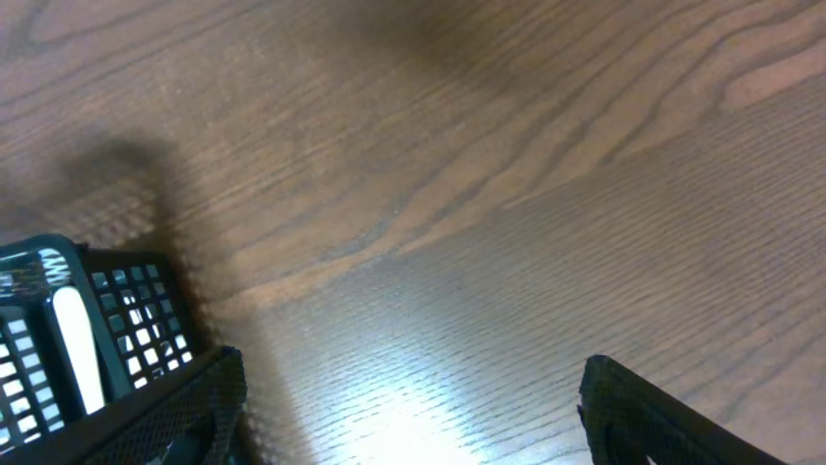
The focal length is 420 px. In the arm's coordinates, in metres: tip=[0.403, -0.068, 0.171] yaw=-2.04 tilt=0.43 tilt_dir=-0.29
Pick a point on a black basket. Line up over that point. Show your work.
Black basket: at (147, 341)
Going straight down, the gripper lands at: (433, 281)
Error right in the image ≈ -0.162 m
Error up in the image ≈ -0.030 m
Image right, in the arm's axes = (cos(yaw), sin(yaw)) = (cos(-2.04), sin(-2.04)) = (-0.452, -0.892)
Image up, in the arm's axes = (-sin(yaw), cos(yaw)) = (0.892, -0.452)
Move = error right × image right + error up × image up = -0.162 × (-0.452, -0.892) + (-0.030) × (0.892, -0.452) = (0.046, 0.158) m
Goal = tip + move = (0.403, -0.068) + (0.046, 0.158) = (0.449, 0.090) m
Length of the move = √(0.046² + 0.158²) = 0.165 m
Lined up to begin with (within 0.02 m)? 0.165 ≥ 0.02, so no
